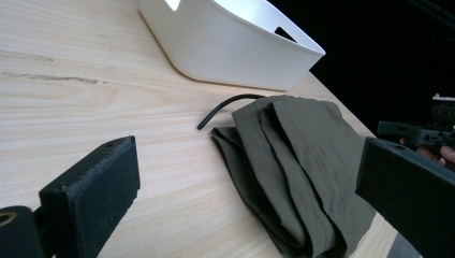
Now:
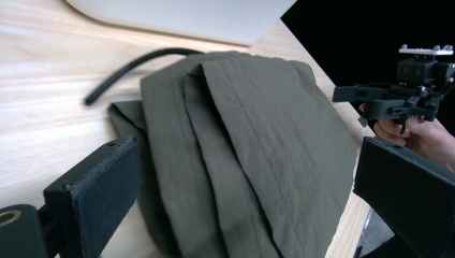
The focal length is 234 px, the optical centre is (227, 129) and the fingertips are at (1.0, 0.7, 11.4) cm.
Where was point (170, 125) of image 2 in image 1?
[254, 138]
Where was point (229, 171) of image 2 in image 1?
[292, 165]
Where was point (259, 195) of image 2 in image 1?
[312, 180]
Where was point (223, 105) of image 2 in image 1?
[286, 126]
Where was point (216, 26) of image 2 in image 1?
[266, 78]
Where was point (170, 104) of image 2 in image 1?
[252, 127]
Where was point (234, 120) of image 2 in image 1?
[292, 135]
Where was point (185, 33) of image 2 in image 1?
[246, 84]
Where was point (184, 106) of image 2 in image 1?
[261, 128]
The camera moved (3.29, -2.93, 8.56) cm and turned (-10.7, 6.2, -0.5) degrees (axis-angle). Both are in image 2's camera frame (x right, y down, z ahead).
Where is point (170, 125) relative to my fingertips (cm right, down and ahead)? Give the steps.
Same point in image 1: (254, 138)
Lens distortion: small
Corrected for the turn = (254, 138) rotated by (10.7, -6.2, 0.5) degrees = (229, 94)
Shift in x = 229 − 170 = 59 px
Pixels from centre = 229 − 227 = 2 px
Depth = (focal length × move right − pixels from centre × move ahead) ÷ shift = (234 × 3.29 − 2 × 8.56) ÷ 59 = (769.86 − 17.12) ÷ 59 = 752.74 ÷ 59 = 12.8 cm
Right of the camera = (x − centre x) × depth ÷ focal length = (170 − 227) × 12.8 ÷ 234 = -3.1 cm
Down from the camera = (y − centre y) × depth ÷ focal length = (125 − 129) × 12.8 ÷ 234 = -0.2 cm
Offset = (right, down, depth) − fingertips = (-3.1, -0.2, 12.8) − (1.0, 0.7, 11.4) = (-4.1, -0.9, 1.4) cm
Between the fingers? no
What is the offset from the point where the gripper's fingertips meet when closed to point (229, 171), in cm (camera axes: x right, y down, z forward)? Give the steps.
Same point in image 1: (292, 165)
Lens distortion: small
Corrected for the turn = (292, 165) rotated by (10.7, -6.2, 0.5) degrees = (265, 121)
Shift in y = 121 − 171 = -50 px
Pixels from centre = 121 − 129 = -8 px
Depth = (focal length × move down − pixels from centre × move ahead) ÷ shift = (234 × (-2.93) − (-8) × 8.56) ÷ (-50) = (-685.62 − (-68.48)) ÷ (-50) = -617.14 ÷ (-50) = 12.3 cm
Right of the camera = (x − centre x) × depth ÷ focal length = (229 − 227) × 12.3 ÷ 234 = 0.1 cm
Down from the camera = (y − centre y) × depth ÷ focal length = (171 − 129) × 12.3 ÷ 234 = 2.2 cm
Offset = (right, down, depth) − fingertips = (0.1, 2.2, 12.3) − (1.0, 0.7, 11.4) = (-0.9, 1.5, 0.9) cm
Between the fingers? maybe
